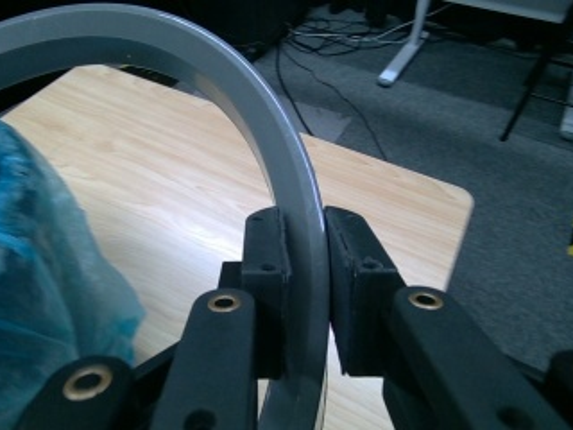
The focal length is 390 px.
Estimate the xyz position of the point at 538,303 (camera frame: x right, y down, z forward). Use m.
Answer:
(0.753, 0.266, 1.189)

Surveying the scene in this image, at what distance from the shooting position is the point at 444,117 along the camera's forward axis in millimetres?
1698

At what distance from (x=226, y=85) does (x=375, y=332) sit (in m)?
0.09

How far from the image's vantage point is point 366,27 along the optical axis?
84.63 inches

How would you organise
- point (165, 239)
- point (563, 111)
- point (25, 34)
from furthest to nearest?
point (563, 111) → point (165, 239) → point (25, 34)

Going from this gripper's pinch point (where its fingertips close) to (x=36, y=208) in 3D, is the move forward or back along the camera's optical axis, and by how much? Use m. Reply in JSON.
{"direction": "forward", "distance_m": 0.123}

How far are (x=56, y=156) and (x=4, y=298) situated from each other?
0.50m

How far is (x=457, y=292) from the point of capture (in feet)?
3.97

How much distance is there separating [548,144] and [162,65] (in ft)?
6.04

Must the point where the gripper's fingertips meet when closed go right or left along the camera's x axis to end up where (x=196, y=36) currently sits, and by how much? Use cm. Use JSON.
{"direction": "left", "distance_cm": 3.4}

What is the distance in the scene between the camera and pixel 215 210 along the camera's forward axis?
1.849 ft

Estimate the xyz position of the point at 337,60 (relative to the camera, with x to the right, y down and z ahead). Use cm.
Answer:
(25.5, -78.0, 196.7)

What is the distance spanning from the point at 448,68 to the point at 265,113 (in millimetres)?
2081

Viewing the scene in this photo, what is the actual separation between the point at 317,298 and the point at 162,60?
0.330 feet

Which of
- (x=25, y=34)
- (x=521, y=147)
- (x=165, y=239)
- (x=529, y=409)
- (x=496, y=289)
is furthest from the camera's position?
(x=521, y=147)

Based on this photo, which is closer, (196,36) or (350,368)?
(350,368)

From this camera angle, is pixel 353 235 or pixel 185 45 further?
pixel 185 45

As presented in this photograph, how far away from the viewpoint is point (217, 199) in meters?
0.58

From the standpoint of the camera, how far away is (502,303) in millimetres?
1190

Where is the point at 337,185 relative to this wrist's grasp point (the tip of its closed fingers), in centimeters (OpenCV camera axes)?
(7.2, -5.1, 48.0)

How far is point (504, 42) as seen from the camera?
6.700ft

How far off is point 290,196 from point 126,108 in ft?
2.29

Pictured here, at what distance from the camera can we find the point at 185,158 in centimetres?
62.8

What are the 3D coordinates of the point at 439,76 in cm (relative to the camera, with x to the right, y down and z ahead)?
(73.0, -66.4, 188.3)

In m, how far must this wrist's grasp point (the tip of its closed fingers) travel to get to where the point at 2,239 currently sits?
0.19

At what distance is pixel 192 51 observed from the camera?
127 mm

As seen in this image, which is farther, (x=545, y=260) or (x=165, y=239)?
(x=545, y=260)
